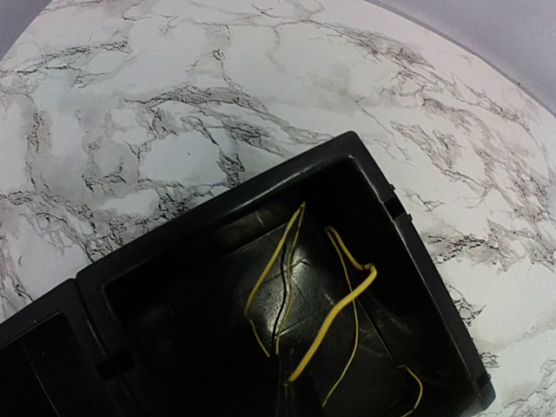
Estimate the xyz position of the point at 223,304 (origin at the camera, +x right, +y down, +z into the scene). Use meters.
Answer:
(-0.034, 0.052, 0.161)

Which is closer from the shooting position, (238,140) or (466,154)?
(238,140)

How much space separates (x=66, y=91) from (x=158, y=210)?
5.63 inches

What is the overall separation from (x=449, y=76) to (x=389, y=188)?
0.222m

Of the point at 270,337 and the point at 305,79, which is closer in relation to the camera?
the point at 270,337

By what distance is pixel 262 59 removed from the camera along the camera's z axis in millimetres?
210

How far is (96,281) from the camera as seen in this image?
0.085 meters

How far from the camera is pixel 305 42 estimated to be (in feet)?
0.726

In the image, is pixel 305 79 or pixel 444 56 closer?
pixel 305 79

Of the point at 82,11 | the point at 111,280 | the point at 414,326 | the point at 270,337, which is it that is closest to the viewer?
the point at 111,280

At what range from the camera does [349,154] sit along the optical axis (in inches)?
4.27

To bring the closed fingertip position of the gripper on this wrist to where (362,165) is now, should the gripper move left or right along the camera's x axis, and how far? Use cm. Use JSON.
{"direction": "right", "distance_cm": 2.9}

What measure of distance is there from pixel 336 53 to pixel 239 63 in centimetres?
8.4

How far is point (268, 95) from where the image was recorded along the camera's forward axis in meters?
0.203

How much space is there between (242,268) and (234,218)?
73mm

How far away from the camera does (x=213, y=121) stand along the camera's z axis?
19.2 centimetres

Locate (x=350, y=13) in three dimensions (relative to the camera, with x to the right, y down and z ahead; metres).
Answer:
(0.067, -0.201, 0.241)

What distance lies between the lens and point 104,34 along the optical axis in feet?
0.659

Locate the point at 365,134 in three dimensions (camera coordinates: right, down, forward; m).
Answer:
(0.060, -0.059, 0.205)

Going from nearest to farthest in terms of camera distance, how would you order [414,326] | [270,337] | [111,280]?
[111,280]
[414,326]
[270,337]

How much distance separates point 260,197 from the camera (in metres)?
0.101

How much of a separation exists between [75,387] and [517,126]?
0.456m

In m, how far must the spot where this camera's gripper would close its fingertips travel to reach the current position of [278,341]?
0.070

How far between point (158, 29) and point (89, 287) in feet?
0.754

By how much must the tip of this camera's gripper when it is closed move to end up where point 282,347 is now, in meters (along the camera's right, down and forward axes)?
(-0.001, 0.024, 0.066)

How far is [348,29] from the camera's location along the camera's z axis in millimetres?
234

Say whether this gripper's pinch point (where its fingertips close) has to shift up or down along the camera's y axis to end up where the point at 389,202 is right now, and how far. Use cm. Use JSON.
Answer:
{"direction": "up", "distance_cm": 5.7}
